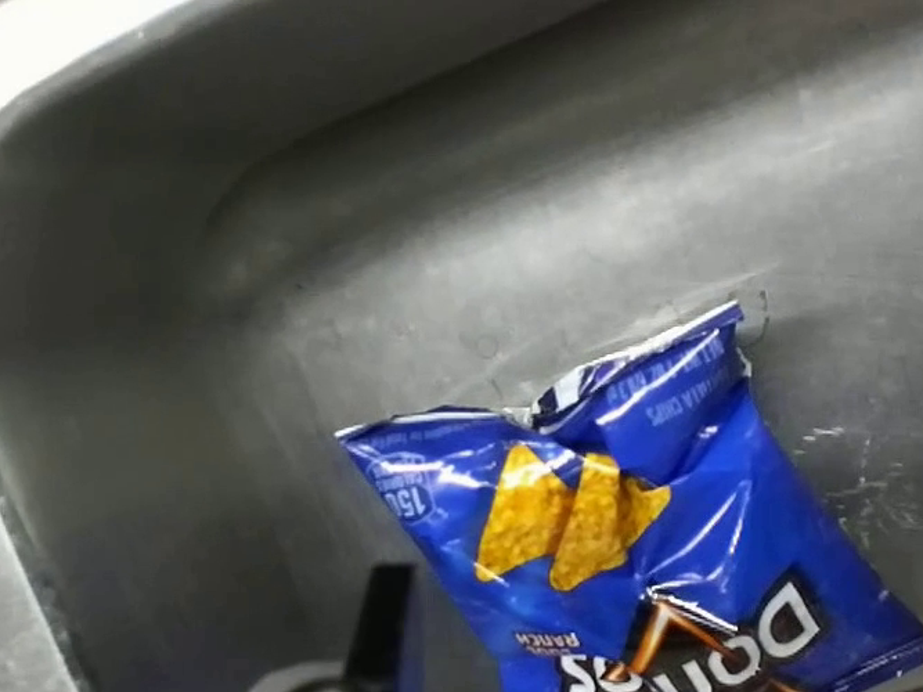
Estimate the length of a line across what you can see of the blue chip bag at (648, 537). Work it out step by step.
Physical size ≈ 10.0 cm
Endpoints: (478, 635), (787, 459)
Size in the image = √((787 − 478)² + (635 − 459)²) = 356 px
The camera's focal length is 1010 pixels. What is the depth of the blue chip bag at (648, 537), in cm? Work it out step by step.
Distance from the camera = focal length × physical size ÷ size in the image = 1010 × 10.0 ÷ 356 = 28.4 cm
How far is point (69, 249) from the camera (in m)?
0.24
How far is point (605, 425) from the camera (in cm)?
26.7
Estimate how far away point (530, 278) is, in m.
0.31
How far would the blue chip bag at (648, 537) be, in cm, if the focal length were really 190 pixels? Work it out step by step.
Distance from the camera = focal length × physical size ÷ size in the image = 190 × 10.0 ÷ 356 = 5.3 cm
